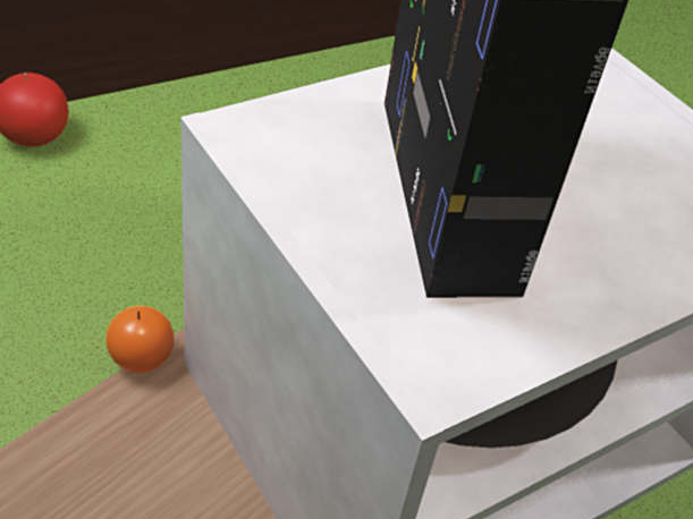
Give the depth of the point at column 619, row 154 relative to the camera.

Around 706 millimeters.

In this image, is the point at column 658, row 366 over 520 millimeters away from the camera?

Yes.

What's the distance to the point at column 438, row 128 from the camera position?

Around 552 millimeters.

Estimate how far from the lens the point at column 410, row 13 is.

Around 628 millimeters.

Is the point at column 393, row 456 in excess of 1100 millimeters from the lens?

No.

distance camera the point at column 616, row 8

Around 448 millimeters.

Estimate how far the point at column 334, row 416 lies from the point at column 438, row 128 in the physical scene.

Around 192 millimeters.

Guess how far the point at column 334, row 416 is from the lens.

Around 603 millimeters.

